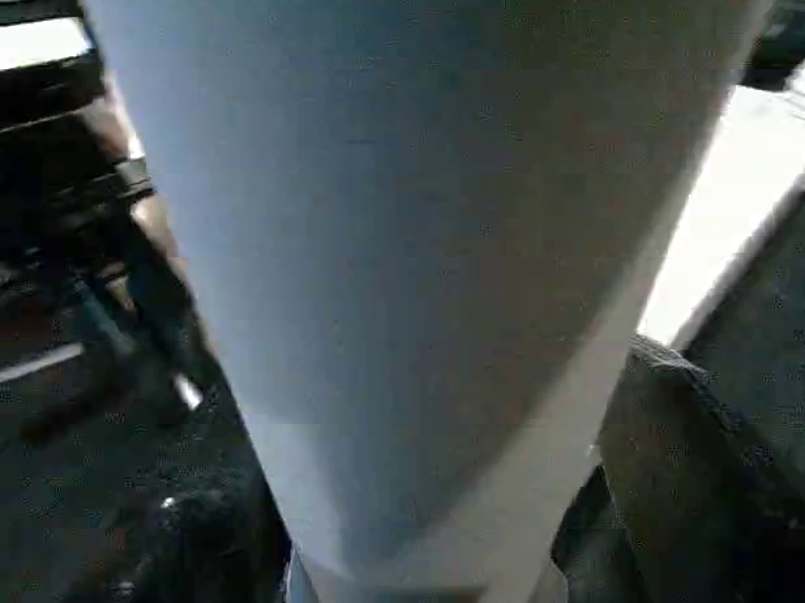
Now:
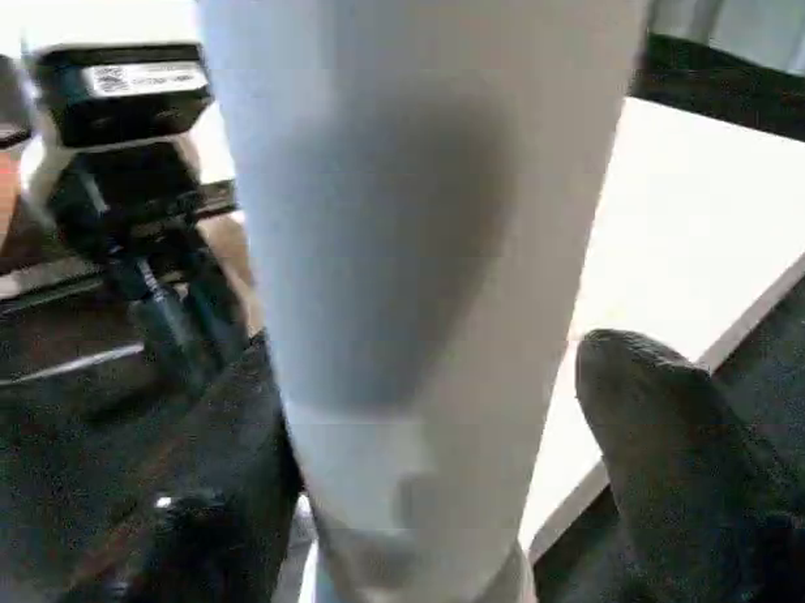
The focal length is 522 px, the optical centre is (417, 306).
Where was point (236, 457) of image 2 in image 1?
on the gripper
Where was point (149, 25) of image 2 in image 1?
out of view
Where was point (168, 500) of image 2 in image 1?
on the gripper
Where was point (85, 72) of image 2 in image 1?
out of view
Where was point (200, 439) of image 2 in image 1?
on the gripper
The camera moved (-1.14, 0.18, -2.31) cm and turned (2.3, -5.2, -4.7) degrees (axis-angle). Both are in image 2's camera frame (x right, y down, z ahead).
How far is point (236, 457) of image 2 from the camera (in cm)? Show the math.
Same point in image 1: it moves with the camera, so can't triangulate
Estimated depth: about 6.2 cm
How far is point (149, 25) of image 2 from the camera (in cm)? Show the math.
Same point in image 1: out of view, so can't triangulate
Estimated depth: about 15.3 cm
